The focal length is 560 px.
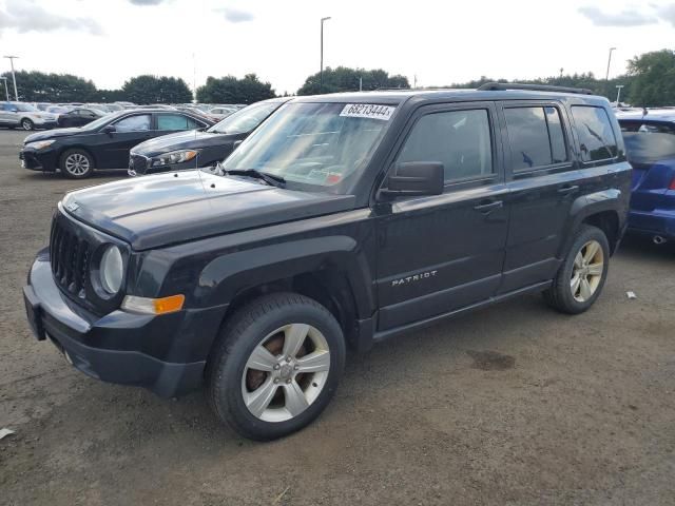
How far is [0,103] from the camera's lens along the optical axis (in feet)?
108

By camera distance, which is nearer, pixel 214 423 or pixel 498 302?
pixel 214 423

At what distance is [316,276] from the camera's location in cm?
317

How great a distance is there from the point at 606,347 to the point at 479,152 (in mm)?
1838

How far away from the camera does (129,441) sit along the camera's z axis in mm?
3004

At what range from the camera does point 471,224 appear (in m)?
3.67

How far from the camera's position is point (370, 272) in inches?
126

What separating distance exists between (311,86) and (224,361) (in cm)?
4896

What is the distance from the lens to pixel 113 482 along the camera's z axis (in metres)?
2.69

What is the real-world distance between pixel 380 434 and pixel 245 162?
2033 mm

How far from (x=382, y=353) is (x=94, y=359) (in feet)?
6.89

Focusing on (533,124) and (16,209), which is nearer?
(533,124)

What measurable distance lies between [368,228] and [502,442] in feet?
4.53

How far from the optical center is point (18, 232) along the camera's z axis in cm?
720

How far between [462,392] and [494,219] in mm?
1173

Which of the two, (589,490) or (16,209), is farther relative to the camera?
(16,209)

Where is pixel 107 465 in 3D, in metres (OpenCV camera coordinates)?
(-1.16, 1.07, 2.81)

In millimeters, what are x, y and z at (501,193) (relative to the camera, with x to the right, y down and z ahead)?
(1117, -406, 3805)

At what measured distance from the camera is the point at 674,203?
5.96 meters

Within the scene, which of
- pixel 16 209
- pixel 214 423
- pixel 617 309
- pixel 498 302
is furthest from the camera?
pixel 16 209

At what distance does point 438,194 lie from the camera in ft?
10.7

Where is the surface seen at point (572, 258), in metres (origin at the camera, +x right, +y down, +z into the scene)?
(1.92, 0.05, 4.58)

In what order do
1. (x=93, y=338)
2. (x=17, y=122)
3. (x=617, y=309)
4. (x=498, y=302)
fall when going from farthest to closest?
(x=17, y=122) > (x=617, y=309) > (x=498, y=302) > (x=93, y=338)
